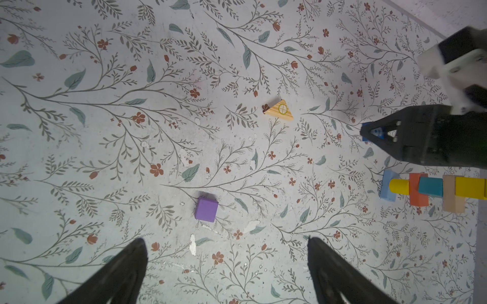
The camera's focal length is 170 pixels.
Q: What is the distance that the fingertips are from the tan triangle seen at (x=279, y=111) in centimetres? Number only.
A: 25.5
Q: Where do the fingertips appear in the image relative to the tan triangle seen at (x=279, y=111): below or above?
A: below
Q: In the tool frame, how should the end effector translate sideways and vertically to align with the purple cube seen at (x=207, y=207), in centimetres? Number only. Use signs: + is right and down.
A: [-3.2, 10.1]
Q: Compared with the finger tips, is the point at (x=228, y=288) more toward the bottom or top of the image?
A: bottom
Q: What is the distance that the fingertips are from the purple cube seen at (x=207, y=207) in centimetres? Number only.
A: 17.1
